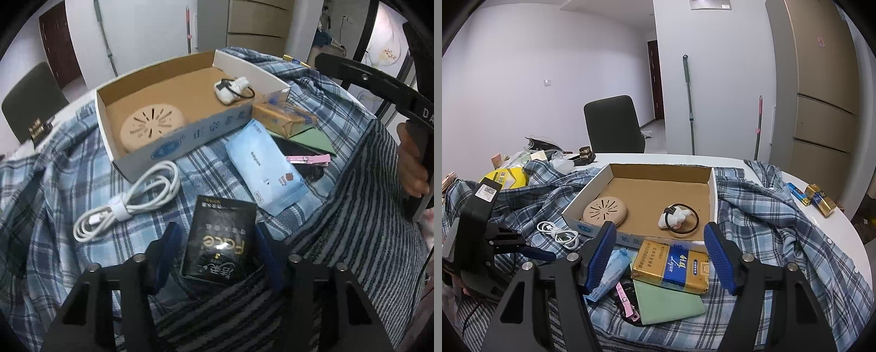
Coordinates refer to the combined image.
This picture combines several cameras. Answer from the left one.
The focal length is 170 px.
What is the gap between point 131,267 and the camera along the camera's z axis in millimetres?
65

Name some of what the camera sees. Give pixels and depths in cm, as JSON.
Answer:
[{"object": "black packet", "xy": [221, 240], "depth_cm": 10.8}]

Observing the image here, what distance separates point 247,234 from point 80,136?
0.819 ft

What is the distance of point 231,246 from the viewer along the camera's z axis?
106 mm

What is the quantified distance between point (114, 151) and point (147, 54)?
1.310m

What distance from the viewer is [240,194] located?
148mm

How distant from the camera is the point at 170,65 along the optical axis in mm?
234

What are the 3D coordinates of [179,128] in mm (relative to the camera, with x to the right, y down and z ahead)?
(-32, -46, 135)

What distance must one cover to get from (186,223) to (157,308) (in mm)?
75

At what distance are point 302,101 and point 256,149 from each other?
0.658ft

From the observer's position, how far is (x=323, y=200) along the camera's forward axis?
14.5 cm

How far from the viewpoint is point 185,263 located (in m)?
0.102

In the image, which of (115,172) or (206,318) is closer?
(206,318)

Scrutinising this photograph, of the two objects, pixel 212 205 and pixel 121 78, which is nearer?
pixel 212 205

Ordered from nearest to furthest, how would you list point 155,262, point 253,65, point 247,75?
1. point 155,262
2. point 253,65
3. point 247,75

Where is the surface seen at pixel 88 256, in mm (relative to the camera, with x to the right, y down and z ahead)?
(-117, 66, 106)

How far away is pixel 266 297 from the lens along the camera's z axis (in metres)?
0.079

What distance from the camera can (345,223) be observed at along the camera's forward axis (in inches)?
3.91
